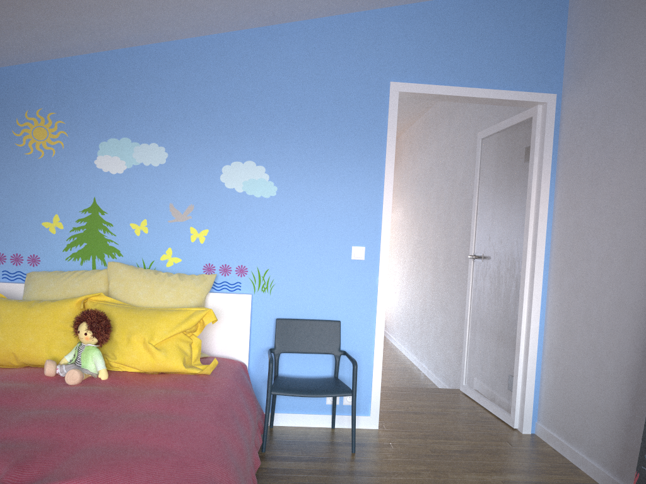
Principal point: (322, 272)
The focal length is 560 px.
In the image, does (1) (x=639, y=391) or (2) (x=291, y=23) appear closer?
(1) (x=639, y=391)

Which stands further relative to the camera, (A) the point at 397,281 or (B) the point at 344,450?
(A) the point at 397,281

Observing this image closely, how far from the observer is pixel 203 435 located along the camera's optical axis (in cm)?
199

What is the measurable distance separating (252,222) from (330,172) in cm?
56

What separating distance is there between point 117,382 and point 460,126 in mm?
4209

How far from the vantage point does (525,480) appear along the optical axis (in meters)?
2.81

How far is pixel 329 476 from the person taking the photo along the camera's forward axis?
273cm

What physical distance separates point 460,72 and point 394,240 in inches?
205

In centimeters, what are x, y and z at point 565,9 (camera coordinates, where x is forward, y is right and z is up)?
(341, 148, 161)

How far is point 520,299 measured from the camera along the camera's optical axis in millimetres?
3597

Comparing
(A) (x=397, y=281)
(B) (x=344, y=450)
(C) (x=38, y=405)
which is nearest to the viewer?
(C) (x=38, y=405)

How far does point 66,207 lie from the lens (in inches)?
129

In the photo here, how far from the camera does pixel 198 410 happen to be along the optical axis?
2.22 m

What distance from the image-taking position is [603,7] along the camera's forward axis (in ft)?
9.92

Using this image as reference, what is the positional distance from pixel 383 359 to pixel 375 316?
12.1 ft

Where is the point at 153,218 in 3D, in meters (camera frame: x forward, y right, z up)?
(3.32, -1.01, 0.32)

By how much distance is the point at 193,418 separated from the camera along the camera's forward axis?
2117mm

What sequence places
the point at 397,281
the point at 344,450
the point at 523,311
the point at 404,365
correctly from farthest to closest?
1. the point at 397,281
2. the point at 404,365
3. the point at 523,311
4. the point at 344,450

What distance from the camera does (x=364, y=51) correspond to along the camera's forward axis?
3348 mm

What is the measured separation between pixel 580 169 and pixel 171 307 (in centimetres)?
241

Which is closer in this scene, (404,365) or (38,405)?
(38,405)

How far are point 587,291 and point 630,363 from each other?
518mm

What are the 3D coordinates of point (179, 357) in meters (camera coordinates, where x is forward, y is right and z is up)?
(2.68, -0.69, -0.41)
